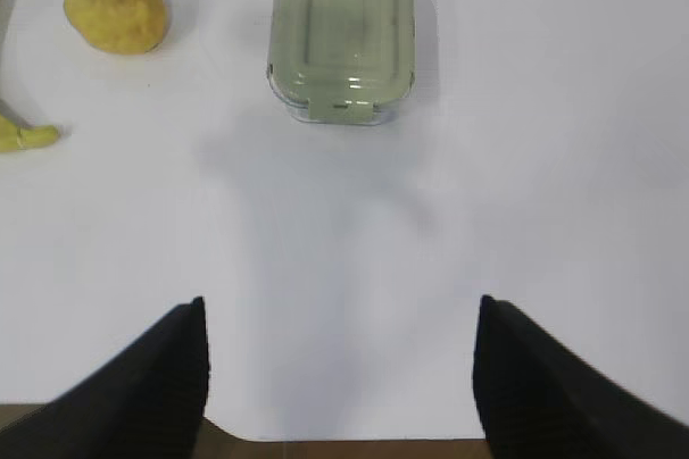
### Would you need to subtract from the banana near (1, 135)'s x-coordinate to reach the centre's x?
no

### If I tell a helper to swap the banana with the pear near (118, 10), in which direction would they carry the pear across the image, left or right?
left

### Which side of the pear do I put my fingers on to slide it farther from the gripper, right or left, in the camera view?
right

